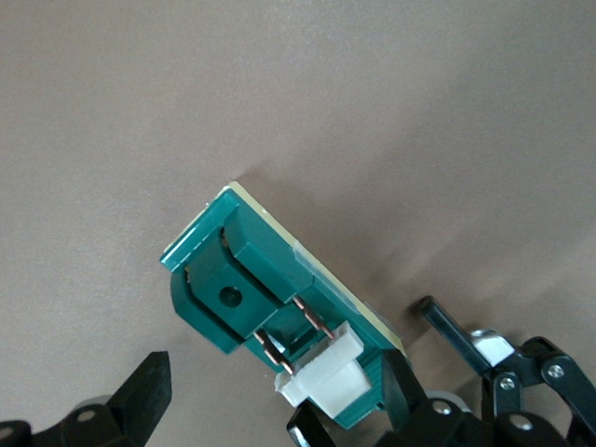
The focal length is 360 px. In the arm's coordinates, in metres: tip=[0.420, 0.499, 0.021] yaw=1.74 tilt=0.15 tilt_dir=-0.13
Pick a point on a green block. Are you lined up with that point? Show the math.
Green block: pixel (269, 306)
Spot straight below the gripper: (276, 356)
Error right in the picture ≈ 0.001 m
Error up in the picture ≈ 0.036 m
Picture right, in the arm's axes = (cos(yaw), sin(yaw)) = (cos(1.74), sin(1.74)) = (-0.168, 0.986)
Picture up, in the arm's axes = (-sin(yaw), cos(yaw)) = (-0.986, -0.168)
Move = error right × picture right + error up × picture up = 0.001 × (-0.168, 0.986) + 0.036 × (-0.986, -0.168) = (-0.036, -0.005) m
Target = tip + move = (0.420, 0.499) + (-0.036, -0.005) = (0.384, 0.494) m
Distance to move = √((-0.036)² + (-0.005)²) = 0.036 m
Lined up (within 0.02 m)? 0.036 ≥ 0.02, so no
